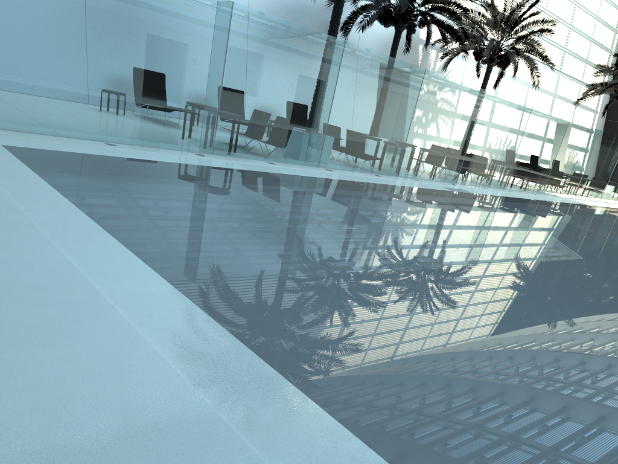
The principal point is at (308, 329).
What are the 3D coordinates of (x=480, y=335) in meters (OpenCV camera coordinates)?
(1.43, 0.05, 4.39)

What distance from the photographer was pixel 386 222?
318 inches

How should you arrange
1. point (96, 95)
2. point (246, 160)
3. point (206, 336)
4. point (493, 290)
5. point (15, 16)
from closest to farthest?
point (206, 336), point (493, 290), point (15, 16), point (96, 95), point (246, 160)

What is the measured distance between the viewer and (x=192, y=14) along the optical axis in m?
8.98

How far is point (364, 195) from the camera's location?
33.3ft

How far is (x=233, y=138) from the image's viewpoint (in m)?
10.5

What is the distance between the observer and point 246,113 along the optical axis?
10.4 meters

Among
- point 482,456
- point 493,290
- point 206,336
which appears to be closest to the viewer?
point 482,456

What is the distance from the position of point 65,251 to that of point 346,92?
31.0 feet

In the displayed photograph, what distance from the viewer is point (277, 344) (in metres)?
3.41

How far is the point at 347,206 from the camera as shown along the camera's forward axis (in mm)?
8590

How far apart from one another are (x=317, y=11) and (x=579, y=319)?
664 inches

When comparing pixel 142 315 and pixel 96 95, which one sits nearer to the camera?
pixel 142 315

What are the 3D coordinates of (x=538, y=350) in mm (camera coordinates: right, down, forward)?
(1902, 171, 4358)

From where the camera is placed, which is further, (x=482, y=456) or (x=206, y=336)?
(x=206, y=336)

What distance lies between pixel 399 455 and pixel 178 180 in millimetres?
6172

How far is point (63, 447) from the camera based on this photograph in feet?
6.79

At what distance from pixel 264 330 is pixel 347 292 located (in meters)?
1.33

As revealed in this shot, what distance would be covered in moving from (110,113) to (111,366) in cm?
762

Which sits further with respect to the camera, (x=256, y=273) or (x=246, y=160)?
(x=246, y=160)

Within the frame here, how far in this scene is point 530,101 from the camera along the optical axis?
28.5 meters

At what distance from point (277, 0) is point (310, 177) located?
991 cm

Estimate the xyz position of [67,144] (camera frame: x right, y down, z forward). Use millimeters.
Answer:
(-3737, -2862, 8134)
